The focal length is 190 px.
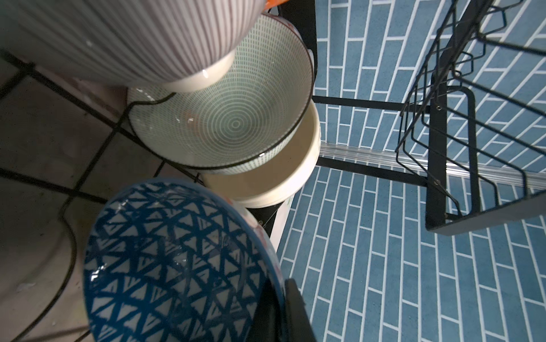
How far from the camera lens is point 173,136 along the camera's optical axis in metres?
0.118

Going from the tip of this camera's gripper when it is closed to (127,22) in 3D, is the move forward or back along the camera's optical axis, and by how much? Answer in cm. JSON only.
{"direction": "back", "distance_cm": 5.3}

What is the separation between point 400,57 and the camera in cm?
44.5

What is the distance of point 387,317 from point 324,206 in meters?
0.319

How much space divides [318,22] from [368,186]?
47.9cm

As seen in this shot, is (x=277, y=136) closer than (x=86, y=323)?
Yes

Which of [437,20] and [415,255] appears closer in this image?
[437,20]

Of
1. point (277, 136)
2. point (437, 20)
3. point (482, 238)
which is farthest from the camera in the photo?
point (482, 238)

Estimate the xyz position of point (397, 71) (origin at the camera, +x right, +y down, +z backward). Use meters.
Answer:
(0.292, -0.246, -0.470)

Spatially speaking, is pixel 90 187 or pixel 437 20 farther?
pixel 437 20

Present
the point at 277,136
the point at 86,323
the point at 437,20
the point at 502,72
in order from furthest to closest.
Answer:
the point at 502,72 > the point at 437,20 > the point at 86,323 > the point at 277,136

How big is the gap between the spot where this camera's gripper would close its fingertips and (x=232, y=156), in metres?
0.067

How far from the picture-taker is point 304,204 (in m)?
0.678

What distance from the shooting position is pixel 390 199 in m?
0.627

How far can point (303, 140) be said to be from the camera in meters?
0.146

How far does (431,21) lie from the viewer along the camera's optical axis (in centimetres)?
37.9

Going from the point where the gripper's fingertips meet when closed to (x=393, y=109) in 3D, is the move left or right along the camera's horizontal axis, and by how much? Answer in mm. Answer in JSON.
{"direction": "right", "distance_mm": 157}

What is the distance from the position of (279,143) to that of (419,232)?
0.639 metres

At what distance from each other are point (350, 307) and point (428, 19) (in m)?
0.630

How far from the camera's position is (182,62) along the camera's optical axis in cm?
5.9

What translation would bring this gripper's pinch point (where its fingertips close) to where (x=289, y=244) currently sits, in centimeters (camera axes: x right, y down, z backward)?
(3.8, 14.5, -52.7)

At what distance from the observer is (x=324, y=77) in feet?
1.794

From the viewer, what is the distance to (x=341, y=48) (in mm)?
471

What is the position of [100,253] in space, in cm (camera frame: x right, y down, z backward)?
(-10.1, 3.9, -10.9)

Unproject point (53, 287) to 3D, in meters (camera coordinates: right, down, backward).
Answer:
(-0.130, 0.058, -0.111)

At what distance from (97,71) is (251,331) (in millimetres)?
86

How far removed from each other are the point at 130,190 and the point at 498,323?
74.1 cm
